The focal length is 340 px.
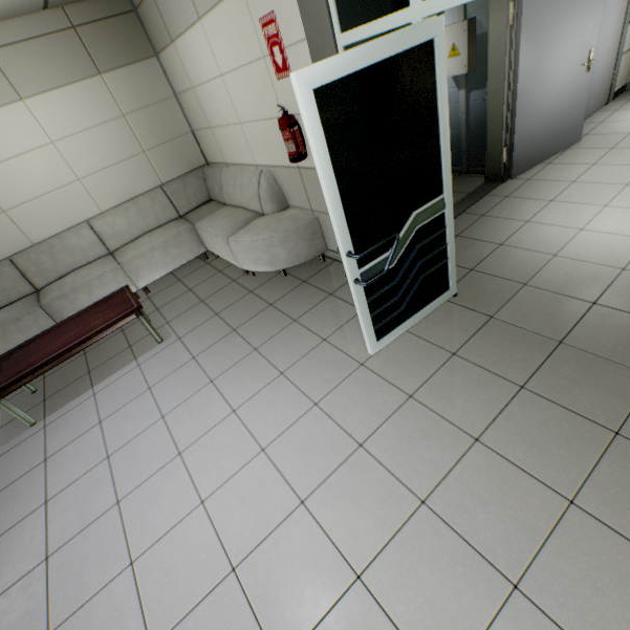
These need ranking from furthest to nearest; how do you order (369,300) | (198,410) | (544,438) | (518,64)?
1. (518,64)
2. (198,410)
3. (369,300)
4. (544,438)

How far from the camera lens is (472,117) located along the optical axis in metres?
4.51

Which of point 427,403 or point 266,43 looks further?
point 266,43

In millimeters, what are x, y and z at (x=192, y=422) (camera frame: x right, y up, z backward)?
(-1024, -904, -2793)

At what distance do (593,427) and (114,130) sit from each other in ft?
20.5

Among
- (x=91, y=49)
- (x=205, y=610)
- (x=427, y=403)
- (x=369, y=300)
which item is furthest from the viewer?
(x=91, y=49)

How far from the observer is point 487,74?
3825mm

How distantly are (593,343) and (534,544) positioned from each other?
4.67 ft

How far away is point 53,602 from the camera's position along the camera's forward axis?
201 centimetres

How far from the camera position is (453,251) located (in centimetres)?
277

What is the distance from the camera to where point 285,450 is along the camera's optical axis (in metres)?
2.34

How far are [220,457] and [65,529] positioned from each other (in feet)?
3.87

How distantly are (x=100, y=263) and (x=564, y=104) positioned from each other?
255 inches

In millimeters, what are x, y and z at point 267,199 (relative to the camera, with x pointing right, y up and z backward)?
(-589, 1432, -4200)

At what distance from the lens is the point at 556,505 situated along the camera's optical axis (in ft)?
5.41

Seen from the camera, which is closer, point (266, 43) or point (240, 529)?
point (240, 529)

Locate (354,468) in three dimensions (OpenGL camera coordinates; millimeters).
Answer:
(250, -964, -2095)

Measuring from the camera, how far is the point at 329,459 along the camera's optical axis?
219cm

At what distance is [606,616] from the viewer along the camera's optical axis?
52.2 inches

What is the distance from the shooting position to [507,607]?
143 cm

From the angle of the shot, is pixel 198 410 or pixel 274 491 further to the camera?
pixel 198 410

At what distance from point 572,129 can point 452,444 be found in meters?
4.82

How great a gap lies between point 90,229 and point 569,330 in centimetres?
586
